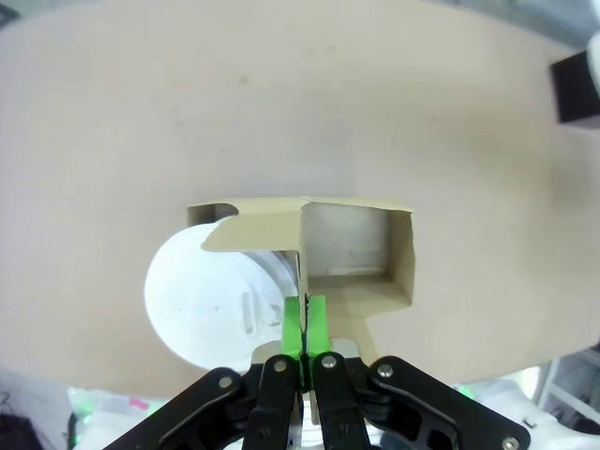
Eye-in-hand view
what depth is the black box at <574, 89> at
Give it in centimetres. -> about 39.1 cm
what depth is pixel <41, 134> at
Give it in centimetres. -> about 38.0 cm
what depth is pixel <417, 260> at
Give it in centimetres. -> about 44.7 cm
